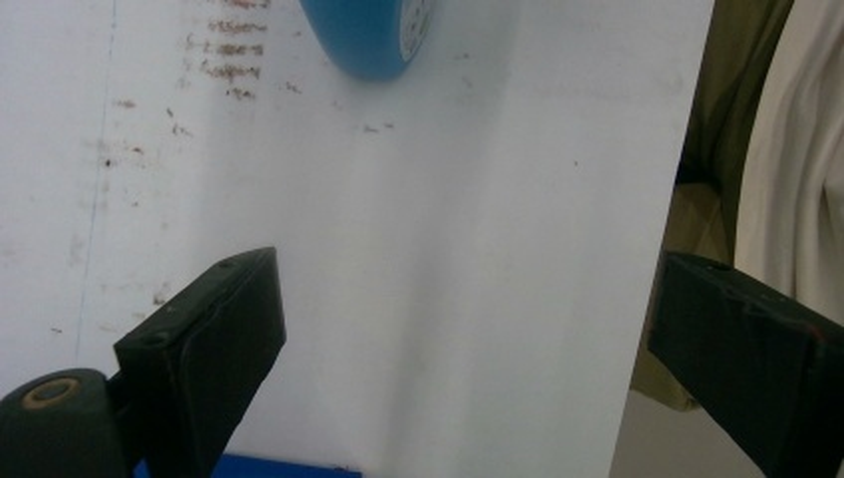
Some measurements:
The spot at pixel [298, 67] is 0 millimetres above the table.
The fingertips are 114 millimetres off the table.
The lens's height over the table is 226 millimetres.
